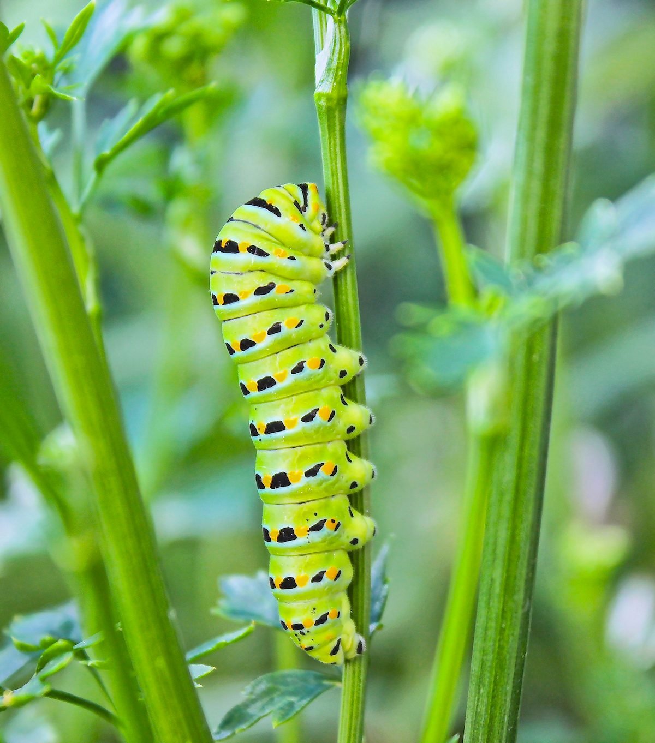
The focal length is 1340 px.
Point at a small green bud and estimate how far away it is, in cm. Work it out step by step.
Pixel: (420, 138)
Edge pixels: (371, 80), (459, 186)
Size in the image = √((459 - 371)² + (186 - 80)²) = 138 px
Real size ≈ 1.4 cm
Distance = focal length × real size / size in the image = 1340 × 1.4 / 138 = 13.6 cm
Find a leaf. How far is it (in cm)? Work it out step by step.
Pixel: (152, 120)
Edge pixels: (94, 162), (213, 83)
Size in the image = √((213 - 94)² + (162 - 83)²) = 143 px
Real size ≈ 1.3 cm
Distance = focal length × real size / size in the image = 1340 × 1.3 / 143 = 12.2 cm
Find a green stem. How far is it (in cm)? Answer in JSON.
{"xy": [453, 256], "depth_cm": 12.9}
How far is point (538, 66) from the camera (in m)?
0.103
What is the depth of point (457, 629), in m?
0.099
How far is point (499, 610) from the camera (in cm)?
10.7
